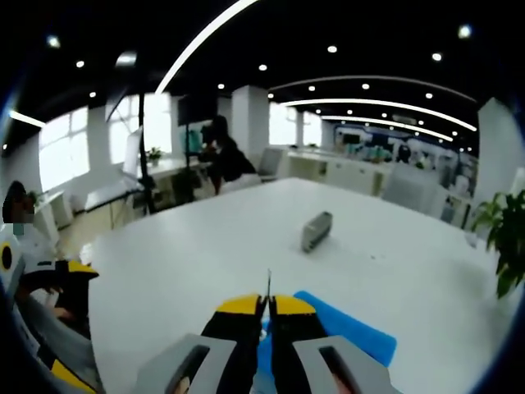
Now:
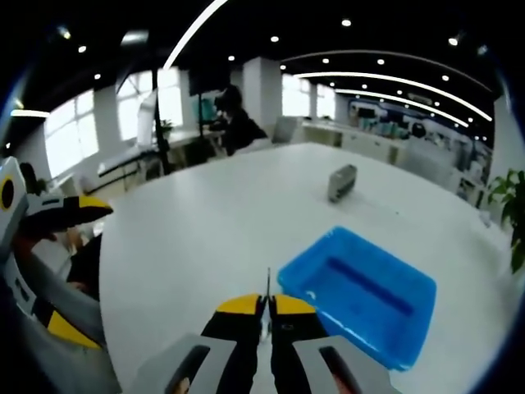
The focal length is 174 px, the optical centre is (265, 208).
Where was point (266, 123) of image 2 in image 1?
[253, 152]
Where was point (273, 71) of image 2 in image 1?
[261, 100]
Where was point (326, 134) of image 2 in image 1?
[312, 163]
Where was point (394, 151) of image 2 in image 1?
[379, 177]
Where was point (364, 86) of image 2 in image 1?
[350, 112]
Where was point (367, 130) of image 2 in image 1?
[353, 155]
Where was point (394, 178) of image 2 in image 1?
[375, 214]
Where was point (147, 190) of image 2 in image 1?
[133, 229]
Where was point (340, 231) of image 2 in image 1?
[303, 295]
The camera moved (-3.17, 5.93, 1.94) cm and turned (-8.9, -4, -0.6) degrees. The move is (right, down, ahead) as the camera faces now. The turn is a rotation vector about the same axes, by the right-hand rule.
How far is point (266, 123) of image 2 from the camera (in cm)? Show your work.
In image 1: (253, 152)
Lens distortion: too large to triangulate
Depth ≈ 357.7 cm
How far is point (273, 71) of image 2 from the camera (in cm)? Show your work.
In image 1: (261, 100)
Lens distortion: too large to triangulate
Depth ≈ 296.8 cm
